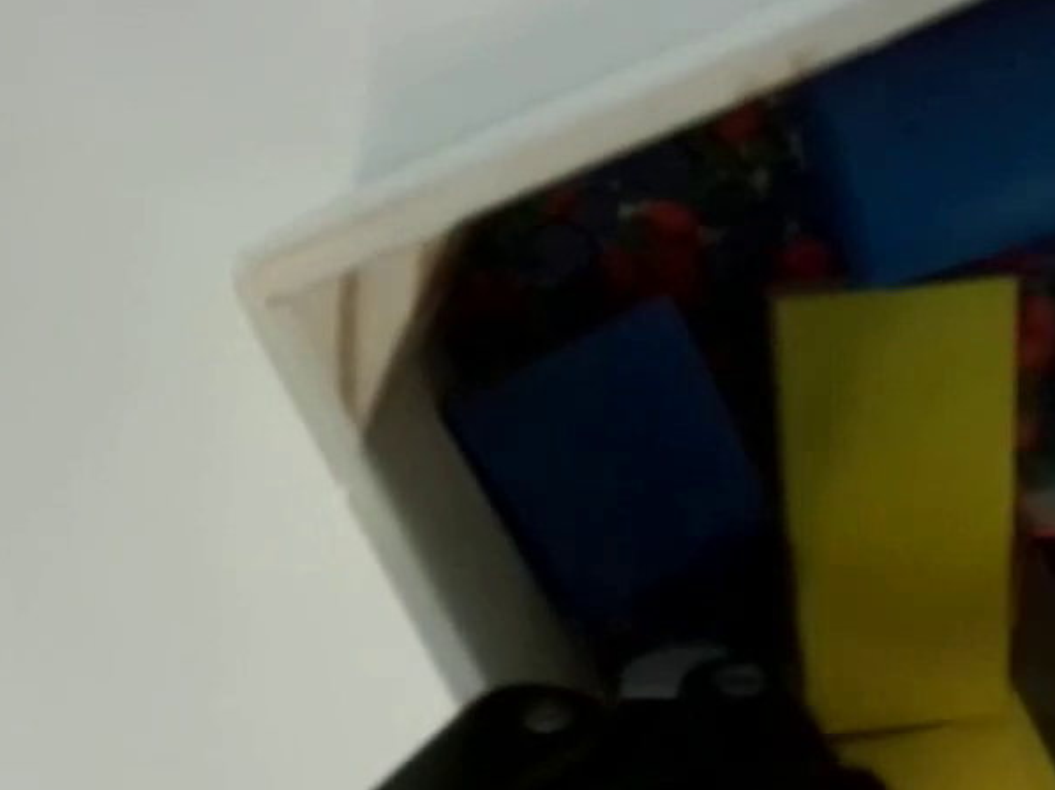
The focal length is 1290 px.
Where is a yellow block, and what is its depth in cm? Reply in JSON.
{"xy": [891, 355], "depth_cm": 15.1}
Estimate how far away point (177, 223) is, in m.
0.166
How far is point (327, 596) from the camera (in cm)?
18.4
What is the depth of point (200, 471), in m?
0.177
